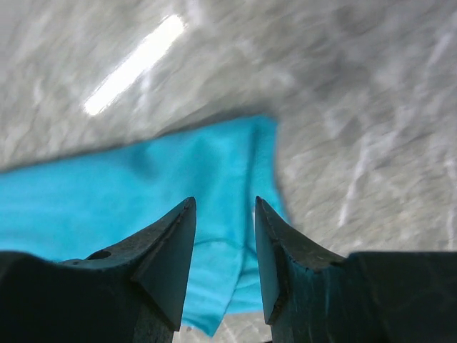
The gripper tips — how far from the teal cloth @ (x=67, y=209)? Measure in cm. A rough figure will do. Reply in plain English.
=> I estimate 17 centimeters.
